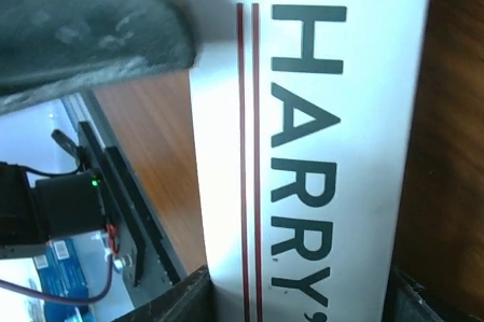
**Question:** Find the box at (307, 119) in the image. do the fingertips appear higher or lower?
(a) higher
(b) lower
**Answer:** (b)

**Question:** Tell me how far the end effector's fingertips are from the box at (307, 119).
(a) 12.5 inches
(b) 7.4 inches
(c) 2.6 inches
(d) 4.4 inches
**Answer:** (c)

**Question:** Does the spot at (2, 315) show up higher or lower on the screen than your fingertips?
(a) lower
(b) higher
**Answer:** (a)

